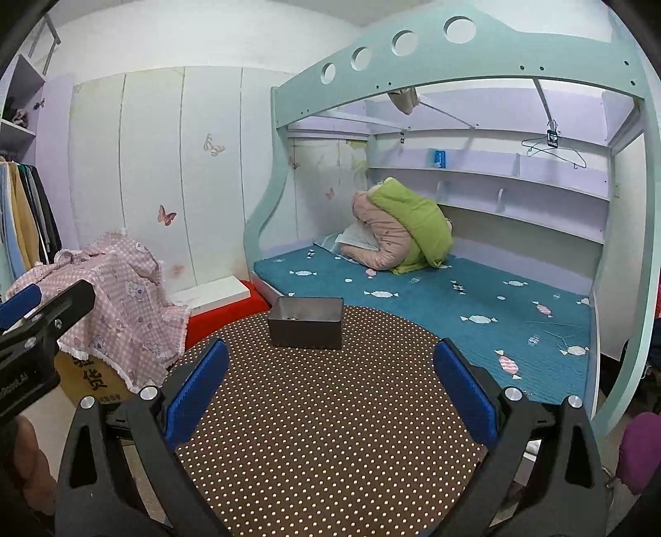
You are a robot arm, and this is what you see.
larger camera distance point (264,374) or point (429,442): point (264,374)
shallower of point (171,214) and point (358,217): point (171,214)
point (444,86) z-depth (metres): 1.35
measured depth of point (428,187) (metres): 1.73
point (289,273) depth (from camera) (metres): 1.57
